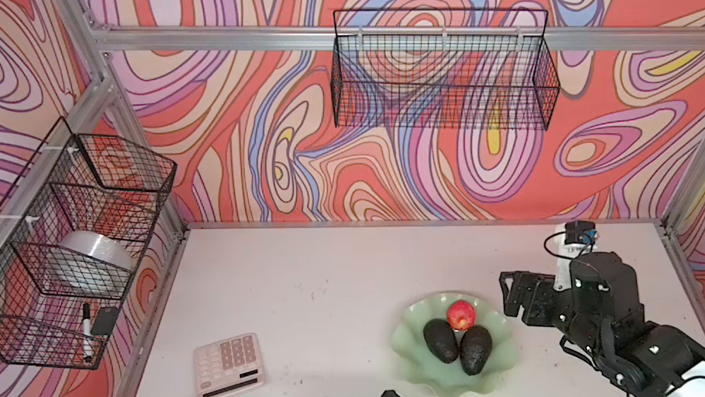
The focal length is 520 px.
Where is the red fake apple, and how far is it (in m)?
(461, 316), 0.983 m
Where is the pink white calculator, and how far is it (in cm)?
(238, 366), 96.9 cm
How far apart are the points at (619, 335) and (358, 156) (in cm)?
73.9
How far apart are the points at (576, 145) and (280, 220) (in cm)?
70.7
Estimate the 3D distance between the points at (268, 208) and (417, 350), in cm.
52.1
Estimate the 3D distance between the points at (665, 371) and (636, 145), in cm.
75.6
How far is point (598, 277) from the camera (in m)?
0.560
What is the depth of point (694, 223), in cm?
121.3
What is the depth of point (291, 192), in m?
1.206
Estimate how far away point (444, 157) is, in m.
1.147
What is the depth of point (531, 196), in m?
1.231
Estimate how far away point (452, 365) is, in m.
0.974
